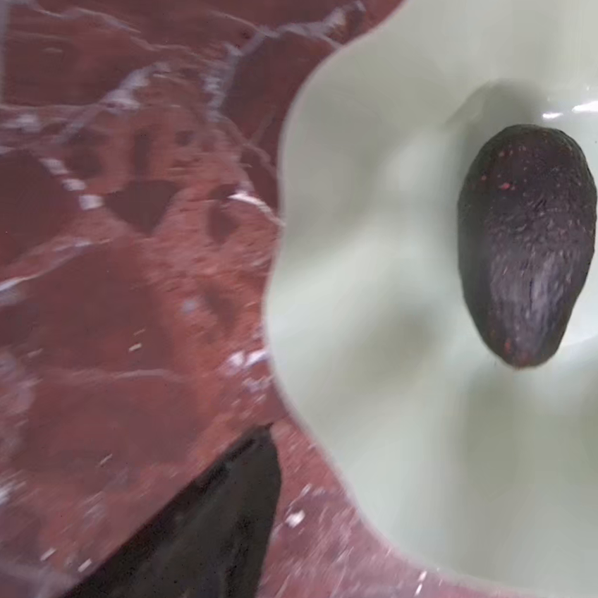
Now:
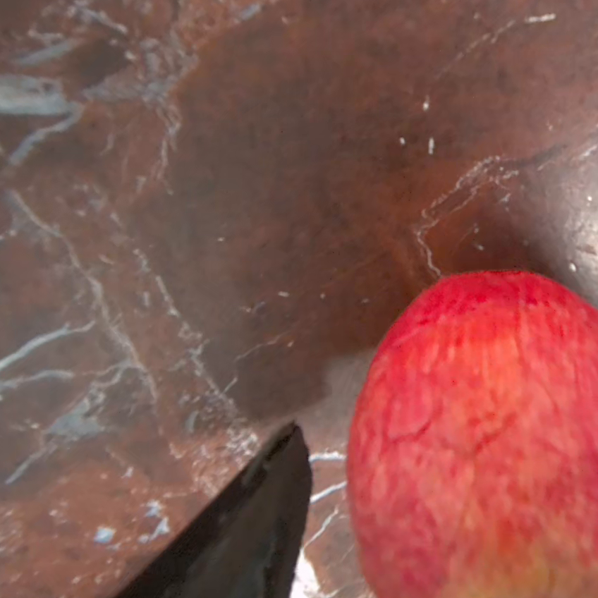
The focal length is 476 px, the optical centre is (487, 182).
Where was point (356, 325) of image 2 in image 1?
out of view
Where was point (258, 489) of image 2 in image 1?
on the gripper
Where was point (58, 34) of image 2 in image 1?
out of view
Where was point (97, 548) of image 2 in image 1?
out of view
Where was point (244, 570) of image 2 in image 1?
on the gripper
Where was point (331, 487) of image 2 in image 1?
out of view
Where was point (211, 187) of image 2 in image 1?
out of view
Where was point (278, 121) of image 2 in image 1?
out of view
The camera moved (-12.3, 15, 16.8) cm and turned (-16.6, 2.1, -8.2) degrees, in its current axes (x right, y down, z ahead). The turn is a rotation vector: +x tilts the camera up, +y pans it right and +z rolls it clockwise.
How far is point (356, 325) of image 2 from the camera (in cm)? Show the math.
Match in image 1: out of view, so can't triangulate
Estimated depth ~ 10.5 cm
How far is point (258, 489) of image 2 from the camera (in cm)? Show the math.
Match in image 1: it moves with the camera, so can't triangulate
Estimated depth ~ 7.6 cm
